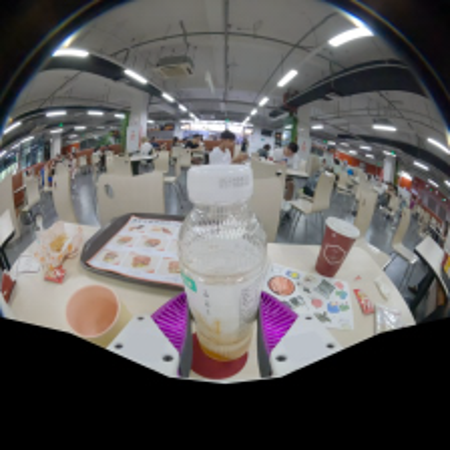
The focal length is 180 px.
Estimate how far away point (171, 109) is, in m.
6.245
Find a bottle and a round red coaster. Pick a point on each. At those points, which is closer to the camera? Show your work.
Bottle: at (221, 246), depth ≈ 8.3 cm
Round red coaster: at (201, 364), depth ≈ 17.4 cm
Depths: 8.3 < 17.4
Closer: bottle
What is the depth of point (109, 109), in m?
4.873
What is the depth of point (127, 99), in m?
4.853
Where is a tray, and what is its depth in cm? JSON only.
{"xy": [101, 236], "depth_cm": 38.3}
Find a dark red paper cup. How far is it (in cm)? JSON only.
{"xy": [340, 236], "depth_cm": 30.8}
